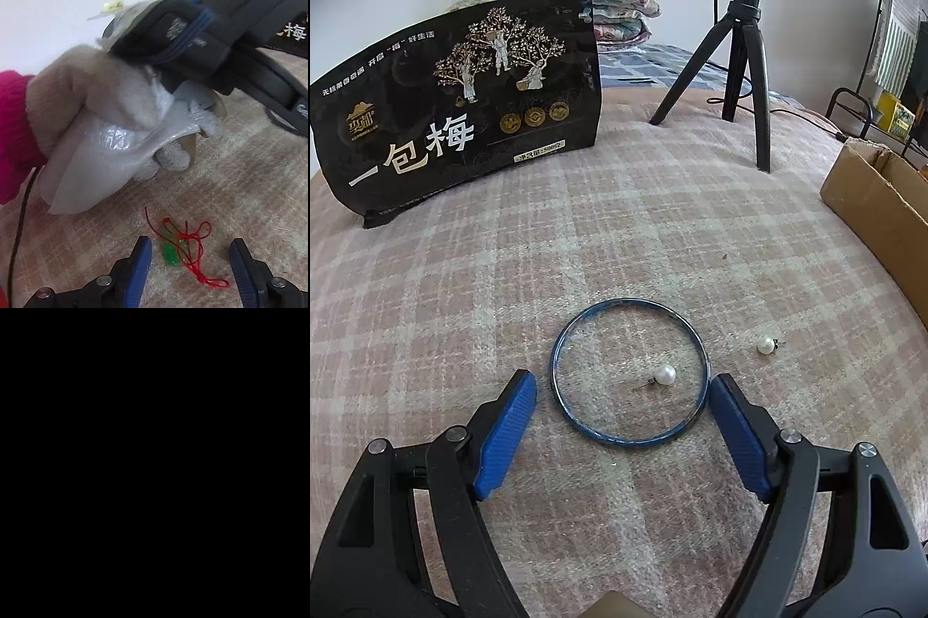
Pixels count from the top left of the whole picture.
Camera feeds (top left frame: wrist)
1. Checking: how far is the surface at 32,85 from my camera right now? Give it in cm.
Approximately 10.2 centimetres.
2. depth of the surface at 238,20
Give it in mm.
Around 66 millimetres.
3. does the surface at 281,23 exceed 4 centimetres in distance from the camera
Yes
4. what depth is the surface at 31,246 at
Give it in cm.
Close to 15.3 centimetres.
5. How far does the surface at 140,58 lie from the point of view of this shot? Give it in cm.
Maybe 7.7 centimetres.
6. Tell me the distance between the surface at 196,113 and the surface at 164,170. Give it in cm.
Around 6.5 centimetres.
